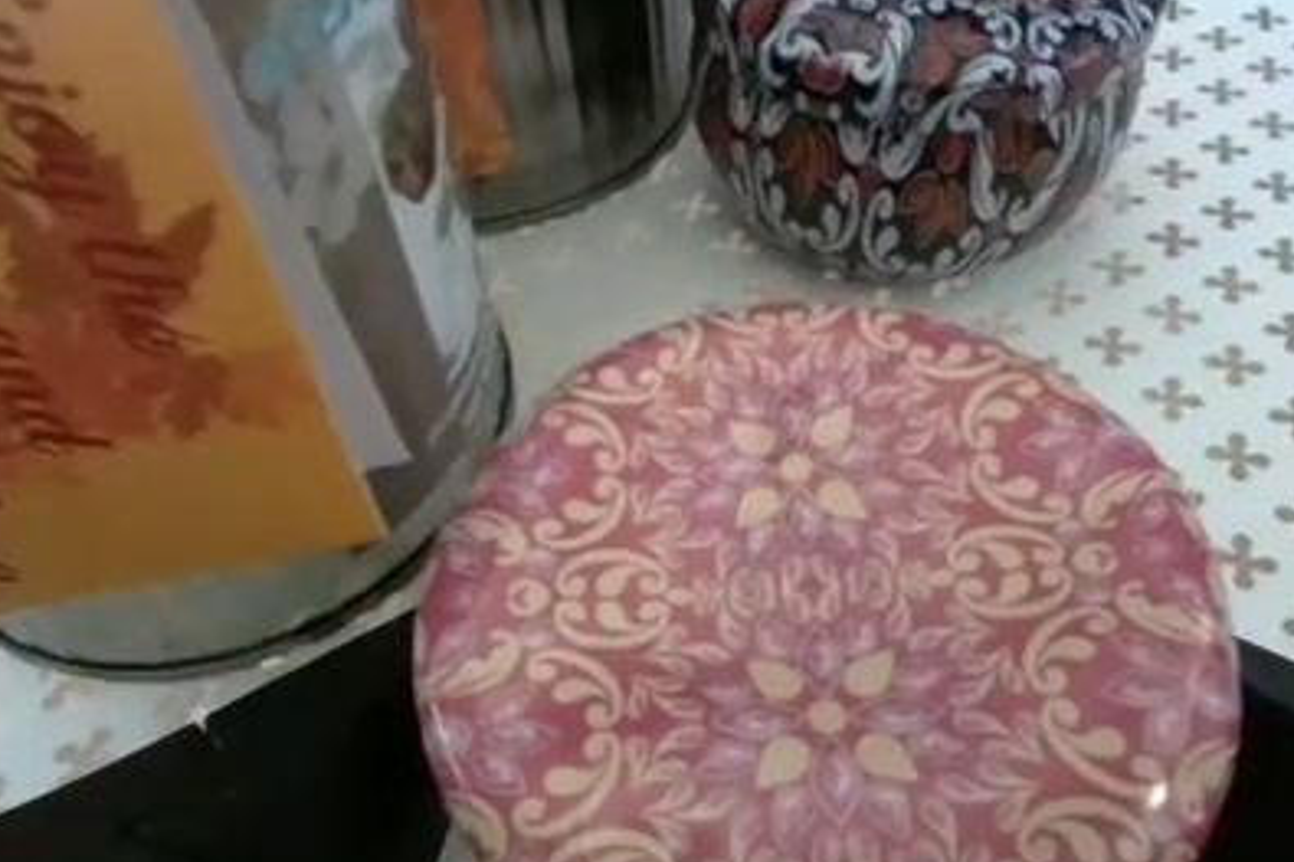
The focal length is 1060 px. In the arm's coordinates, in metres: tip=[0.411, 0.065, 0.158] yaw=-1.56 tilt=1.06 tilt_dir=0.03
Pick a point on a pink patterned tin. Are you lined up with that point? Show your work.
Pink patterned tin: at (830, 666)
Where the gripper would land if lowered straight down: (789, 644)
Offset right in the picture: about 0.001 m
Offset up in the picture: about -0.020 m
Picture right, in the arm's axes = (cos(yaw), sin(yaw)) = (cos(-1.56), sin(-1.56)) = (0.011, -1.000)
Picture up, in the arm's axes = (-sin(yaw), cos(yaw)) = (1.000, 0.011)
Move = offset right * picture right + offset up * picture up = 0.001 * (0.011, -1.000) + (-0.020) * (1.000, 0.011) = (-0.020, -0.001) m
New position = tip + move = (0.411, 0.065) + (-0.020, -0.001) = (0.391, 0.064) m
Distance to move = sqrt((-0.020)^2 + (-0.001)^2) = 0.02002 m
Lined up (within 0.02 m)? 0.02002 >= 0.02, so no
